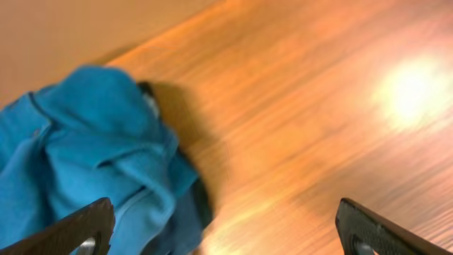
The left-right offset of the blue garment at pixel (88, 146) with respect to the end effector is 14.4 centimeters to the left.
The picture puts the blue garment at pixel (88, 146) at a depth of 23.9 centimeters.
